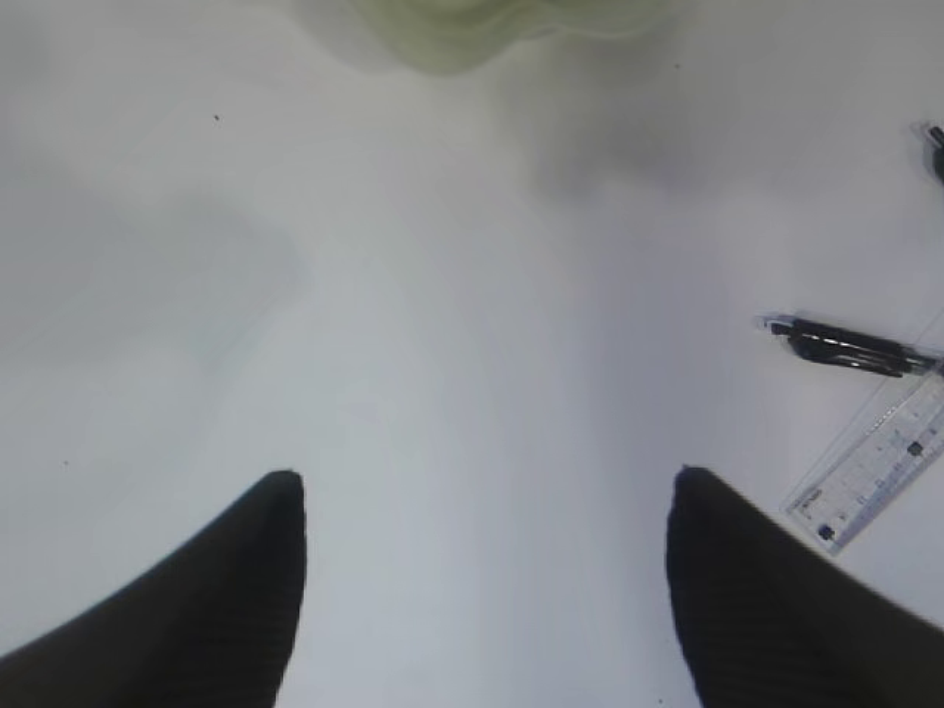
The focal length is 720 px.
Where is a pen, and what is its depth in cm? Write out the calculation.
Position in the image: (841, 342)
Opposite edges: (846, 367), (854, 331)
Size in pixels = sqrt((854 - 846)^2 + (367 - 331)^2) = 37 px
Real size ≈ 1.5 cm
Distance = focal length * real size / size in pixels = 720 * 1.5 / 37 = 29.2 cm
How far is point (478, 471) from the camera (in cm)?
30.8
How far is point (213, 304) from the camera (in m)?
0.307
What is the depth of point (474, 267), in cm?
30.7
